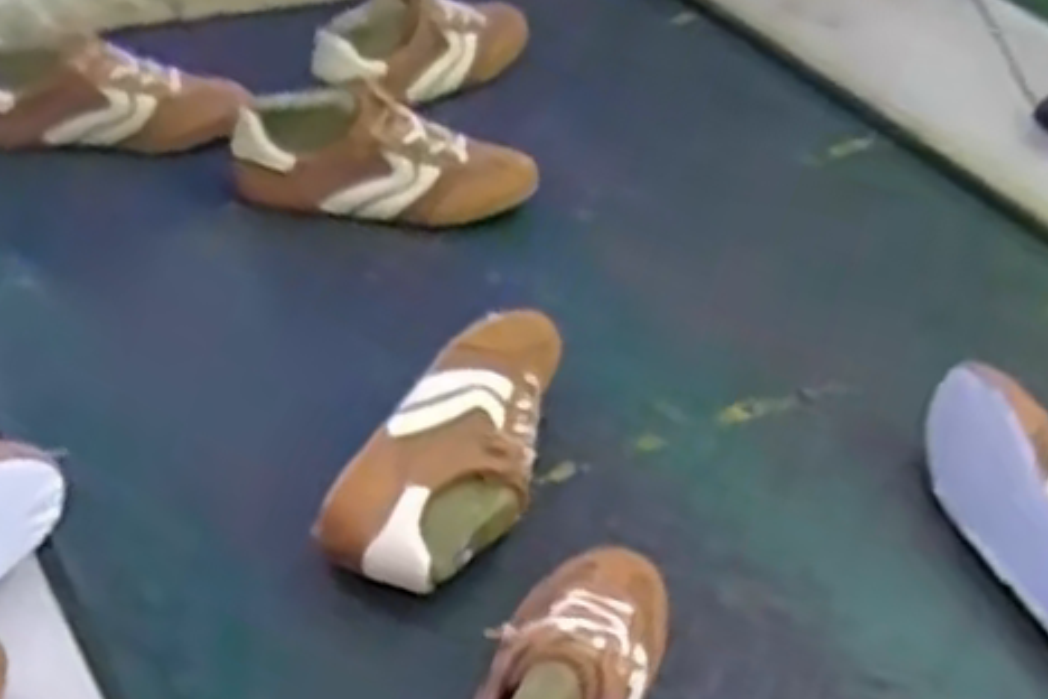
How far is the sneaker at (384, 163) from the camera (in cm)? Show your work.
Edges: (231, 133), (538, 173)
Physical size parallel to the image plane ≈ 24.1 cm
Size in pixels = √((538 - 231)² + (173 - 133)²) = 310 px
Focal length ≈ 1470 px
Distance from the camera = focal length × physical size / size in pixels = 1470 × 24.1 / 310 = 114.3 cm
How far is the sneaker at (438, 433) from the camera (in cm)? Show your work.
Edges: (556, 324), (350, 571)
Physical size parallel to the image plane ≈ 19.6 cm
Size in pixels = √((556 - 350)² + (571 - 324)²) = 322 px
Distance from the camera = focal length × physical size / size in pixels = 1470 × 19.6 / 322 = 89.5 cm
